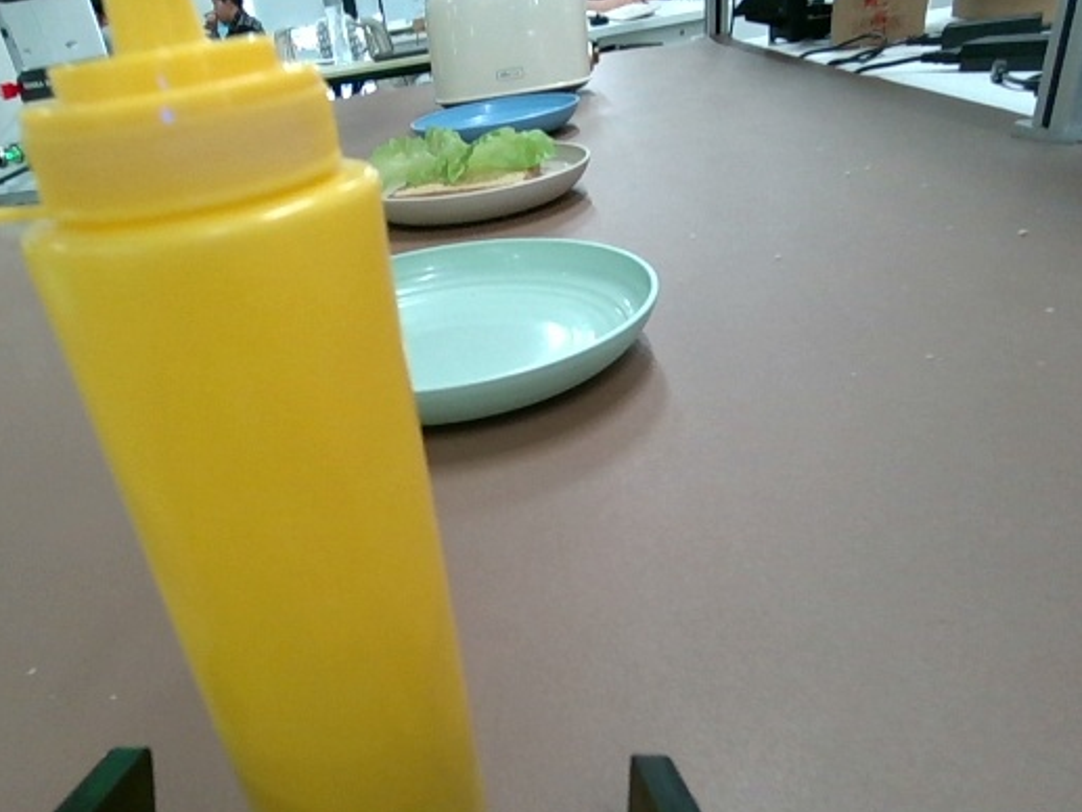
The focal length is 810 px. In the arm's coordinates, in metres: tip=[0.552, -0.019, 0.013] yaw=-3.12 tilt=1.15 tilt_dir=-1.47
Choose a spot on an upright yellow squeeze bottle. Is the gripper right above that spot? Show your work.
Upright yellow squeeze bottle: pixel (271, 474)
Going straight down, the gripper lands at: (399, 771)
Error right in the picture ≈ 0.002 m
Error up in the picture ≈ -0.024 m, after correcting for the viewing angle (in raw pixels, the point is above the landing spot)
Picture right, in the arm's axes = (cos(yaw), sin(yaw)) = (cos(-3.12), sin(-3.12)) = (-1.000, -0.022)
Picture up, in the arm's axes = (-sin(yaw), cos(yaw)) = (0.022, -1.000)
Move = error right · picture right + error up · picture up = 0.002 · (-1.000, -0.022) + (-0.024) · (0.022, -1.000) = (-0.003, 0.024) m
Target = tip + move = (0.552, -0.019) + (-0.003, 0.024) = (0.549, 0.005) m
Distance to move = √((-0.003)² + 0.024²) = 0.024 m
Lined up (within 0.02 m)? 0.024 ≥ 0.02, so no
